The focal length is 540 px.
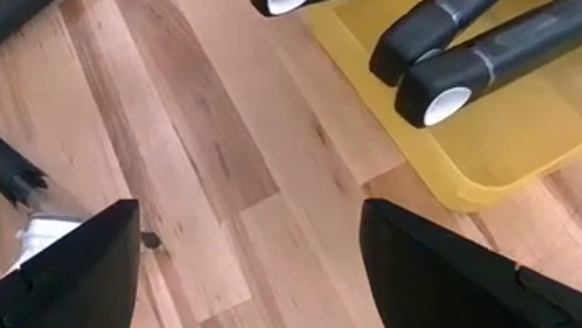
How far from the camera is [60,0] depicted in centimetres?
40.8

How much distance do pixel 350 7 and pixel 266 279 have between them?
7.71 inches

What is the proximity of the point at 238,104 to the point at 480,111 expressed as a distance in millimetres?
153

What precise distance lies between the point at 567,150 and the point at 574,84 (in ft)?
0.148

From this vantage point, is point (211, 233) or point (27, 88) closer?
point (211, 233)

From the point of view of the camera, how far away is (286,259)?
0.321m

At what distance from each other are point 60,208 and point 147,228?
0.211ft

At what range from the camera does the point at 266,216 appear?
13.07 inches

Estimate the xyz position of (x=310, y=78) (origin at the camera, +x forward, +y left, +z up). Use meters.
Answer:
(0.367, -0.012, 0.058)

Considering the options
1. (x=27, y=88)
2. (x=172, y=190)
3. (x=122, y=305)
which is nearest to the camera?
(x=122, y=305)

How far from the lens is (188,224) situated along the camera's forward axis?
13.06 inches

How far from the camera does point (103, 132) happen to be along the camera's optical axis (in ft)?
1.182

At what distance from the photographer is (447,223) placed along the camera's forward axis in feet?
1.067

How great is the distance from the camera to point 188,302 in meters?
0.314

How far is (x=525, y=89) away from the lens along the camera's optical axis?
354 millimetres

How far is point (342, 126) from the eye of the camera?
35.2cm

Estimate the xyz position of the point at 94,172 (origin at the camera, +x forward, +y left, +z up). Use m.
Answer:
(0.349, 0.133, -0.006)

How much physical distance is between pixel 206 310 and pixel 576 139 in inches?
9.37

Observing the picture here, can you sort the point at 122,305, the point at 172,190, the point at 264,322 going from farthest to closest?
1. the point at 172,190
2. the point at 264,322
3. the point at 122,305

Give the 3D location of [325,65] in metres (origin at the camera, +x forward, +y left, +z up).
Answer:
(0.370, -0.022, 0.068)

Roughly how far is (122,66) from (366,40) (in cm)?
17.5

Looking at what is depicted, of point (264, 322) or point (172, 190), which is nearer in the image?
point (264, 322)

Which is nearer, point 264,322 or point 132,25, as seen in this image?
point 264,322
